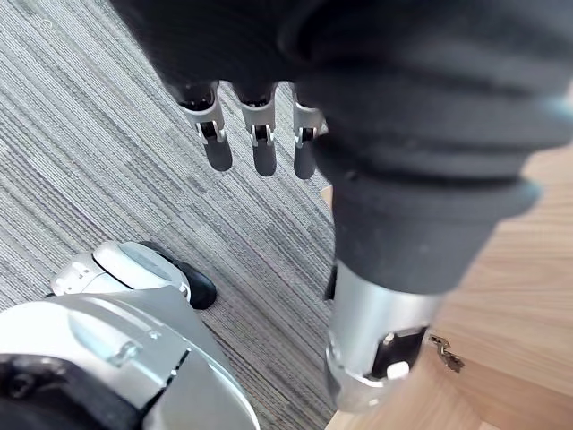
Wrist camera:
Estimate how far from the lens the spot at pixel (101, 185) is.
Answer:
approximately 52.5 cm
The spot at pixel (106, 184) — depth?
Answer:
approximately 52.8 cm
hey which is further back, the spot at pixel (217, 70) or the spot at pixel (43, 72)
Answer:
the spot at pixel (43, 72)
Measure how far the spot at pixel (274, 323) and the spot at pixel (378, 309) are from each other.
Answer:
approximately 60.7 cm
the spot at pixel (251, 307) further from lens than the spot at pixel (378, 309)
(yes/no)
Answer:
yes
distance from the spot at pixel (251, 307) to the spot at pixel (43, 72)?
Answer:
approximately 60.9 cm
